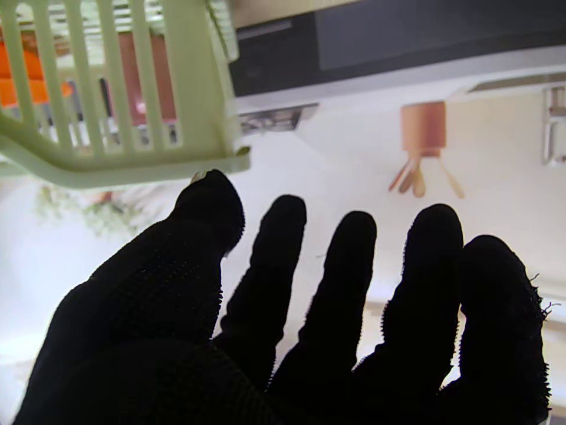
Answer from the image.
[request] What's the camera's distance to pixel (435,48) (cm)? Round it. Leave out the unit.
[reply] 48
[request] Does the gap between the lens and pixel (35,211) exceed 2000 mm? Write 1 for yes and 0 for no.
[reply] 0
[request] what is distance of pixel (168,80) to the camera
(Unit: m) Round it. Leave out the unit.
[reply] 0.24
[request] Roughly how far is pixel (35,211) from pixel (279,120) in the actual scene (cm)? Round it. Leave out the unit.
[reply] 67
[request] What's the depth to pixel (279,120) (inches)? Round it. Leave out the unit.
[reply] 25
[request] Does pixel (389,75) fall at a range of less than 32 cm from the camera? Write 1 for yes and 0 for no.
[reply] 0
